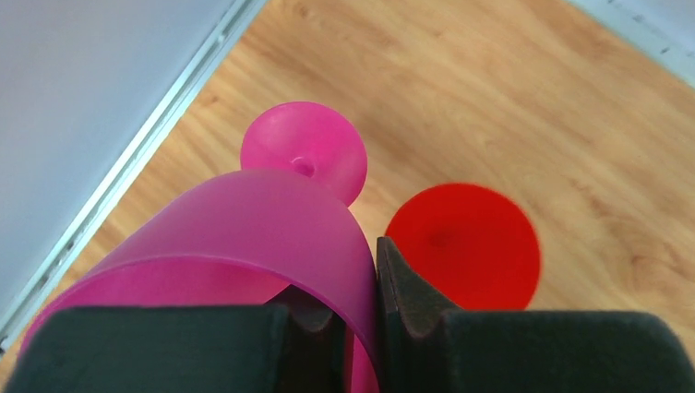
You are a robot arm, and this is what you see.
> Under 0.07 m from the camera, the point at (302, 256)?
No.
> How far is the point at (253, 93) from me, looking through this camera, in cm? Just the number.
39.2
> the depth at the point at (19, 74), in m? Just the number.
0.309
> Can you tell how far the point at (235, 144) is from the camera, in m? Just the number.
0.394
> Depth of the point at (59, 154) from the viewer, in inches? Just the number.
15.3
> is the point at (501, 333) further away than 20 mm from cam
Yes.
